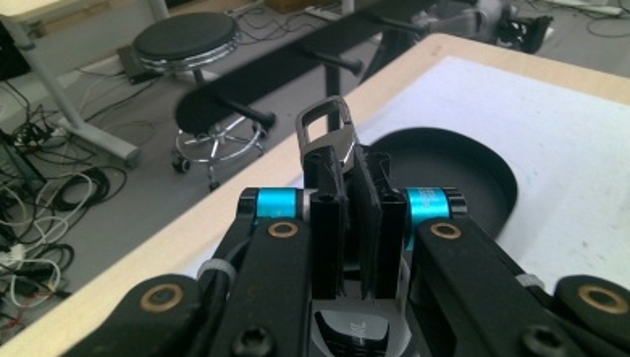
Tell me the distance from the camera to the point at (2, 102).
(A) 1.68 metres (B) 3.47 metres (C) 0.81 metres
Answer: (A)
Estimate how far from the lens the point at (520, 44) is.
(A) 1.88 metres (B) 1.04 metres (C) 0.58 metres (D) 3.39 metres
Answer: (A)
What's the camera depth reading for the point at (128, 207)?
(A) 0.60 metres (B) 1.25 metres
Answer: (B)
